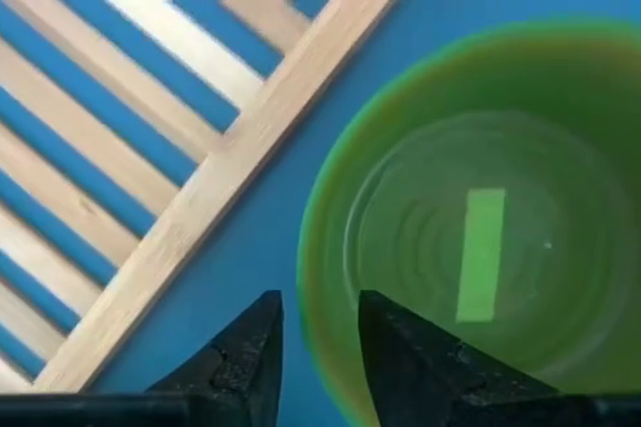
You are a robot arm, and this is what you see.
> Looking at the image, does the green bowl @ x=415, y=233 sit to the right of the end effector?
Yes.
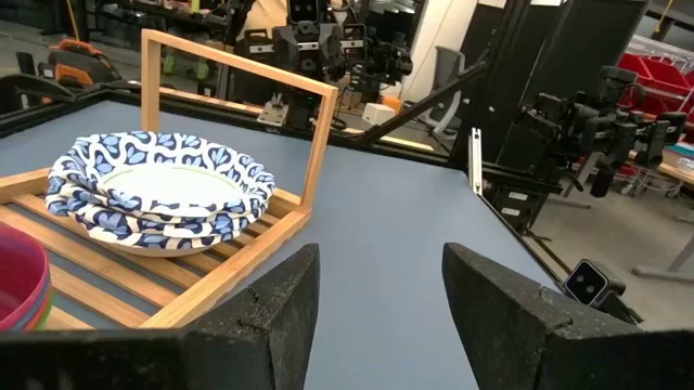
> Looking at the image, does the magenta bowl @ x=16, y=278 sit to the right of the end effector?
No.
